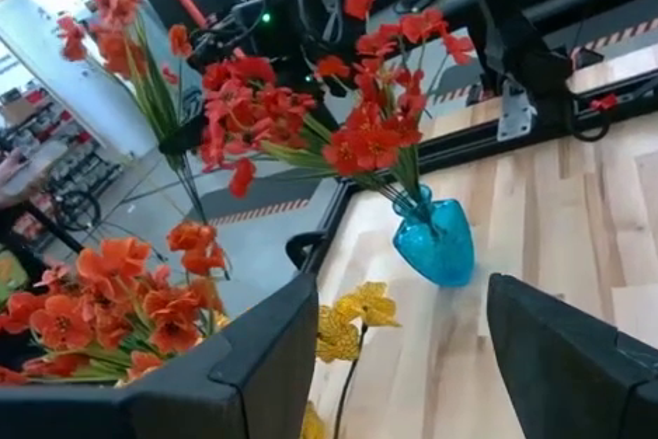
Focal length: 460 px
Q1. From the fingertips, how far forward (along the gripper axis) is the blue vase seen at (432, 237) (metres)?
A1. 0.367 metres

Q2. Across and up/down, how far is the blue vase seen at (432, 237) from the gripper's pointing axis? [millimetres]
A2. right 65 millimetres, then down 142 millimetres

